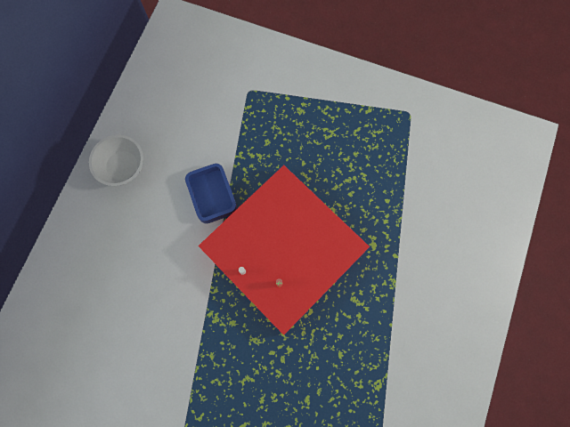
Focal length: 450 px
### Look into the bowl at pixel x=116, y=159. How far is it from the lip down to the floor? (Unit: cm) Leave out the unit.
2.9

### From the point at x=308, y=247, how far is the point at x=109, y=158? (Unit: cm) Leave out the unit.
41.4

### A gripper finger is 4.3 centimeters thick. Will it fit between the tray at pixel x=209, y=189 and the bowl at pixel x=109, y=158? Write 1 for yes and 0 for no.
1

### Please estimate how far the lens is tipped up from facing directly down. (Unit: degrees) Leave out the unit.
14

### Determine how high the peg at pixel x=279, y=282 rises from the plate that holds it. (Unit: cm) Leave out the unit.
3.3

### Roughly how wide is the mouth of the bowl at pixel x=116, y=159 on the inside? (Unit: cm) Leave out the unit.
8.9

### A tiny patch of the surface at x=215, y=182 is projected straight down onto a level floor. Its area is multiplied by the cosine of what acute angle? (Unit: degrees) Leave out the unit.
0

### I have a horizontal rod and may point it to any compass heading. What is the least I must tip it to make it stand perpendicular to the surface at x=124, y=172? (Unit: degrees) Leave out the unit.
90

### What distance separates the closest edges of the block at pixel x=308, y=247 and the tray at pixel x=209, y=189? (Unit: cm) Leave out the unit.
0.8

